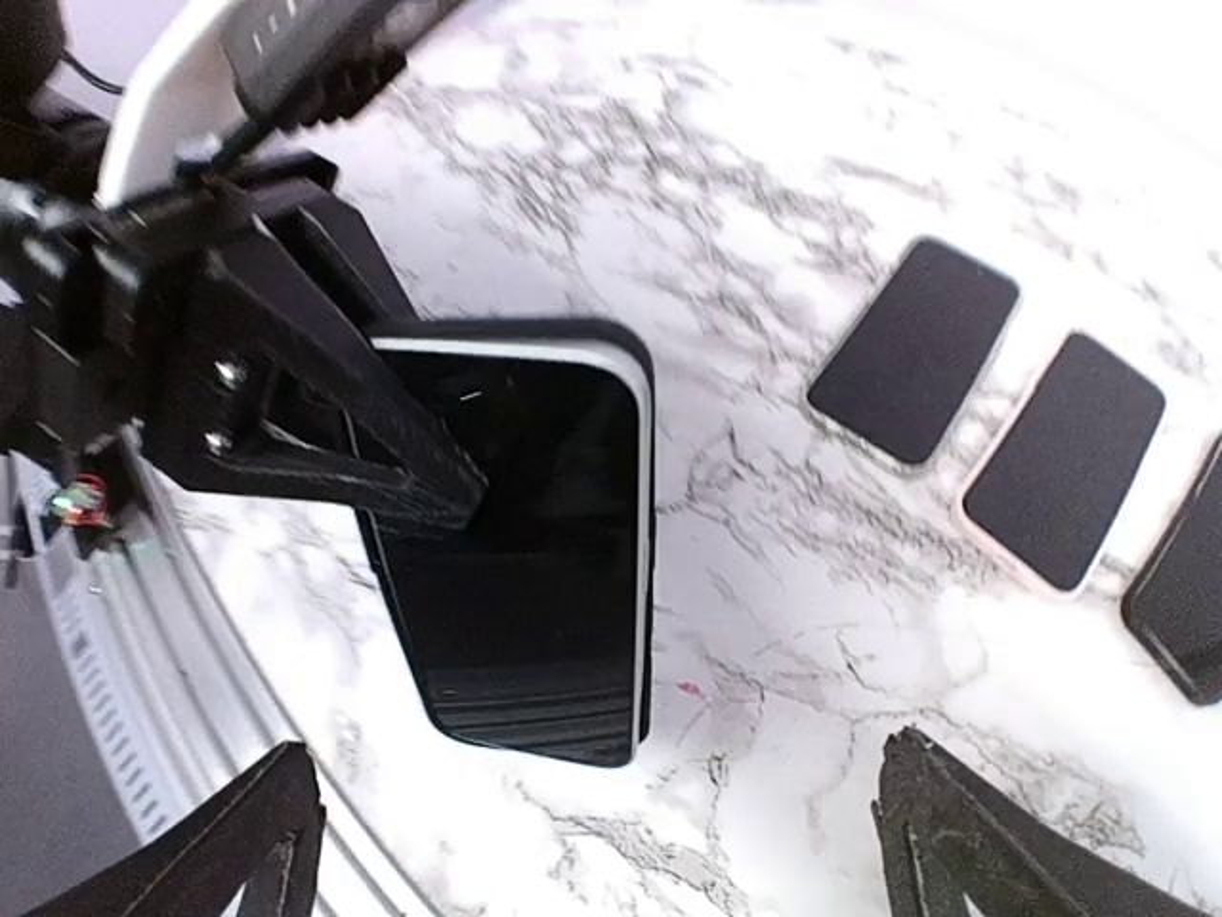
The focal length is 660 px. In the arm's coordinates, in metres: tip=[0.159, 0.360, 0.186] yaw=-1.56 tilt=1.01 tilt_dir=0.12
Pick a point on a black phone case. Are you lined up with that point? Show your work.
Black phone case: pixel (451, 329)
Going straight down, the gripper lands at: (674, 802)
Offset right in the picture ≈ -0.026 m
Offset up in the picture ≈ 0.081 m
Picture right, in the arm's axes = (cos(yaw), sin(yaw)) = (cos(-1.56), sin(-1.56)) = (0.011, -1.000)
Picture up, in the arm's axes = (-sin(yaw), cos(yaw)) = (1.000, 0.011)
Move = offset right · picture right + offset up · picture up = -0.026 · (0.011, -1.000) + 0.081 · (1.000, 0.011) = (0.081, 0.027) m
Goal = tip + move = (0.159, 0.360) + (0.081, 0.027) = (0.240, 0.387) m
Length of the move = √(0.081² + 0.027²) = 0.085 m
Lined up (within 0.02 m)? 0.085 ≥ 0.02, so no
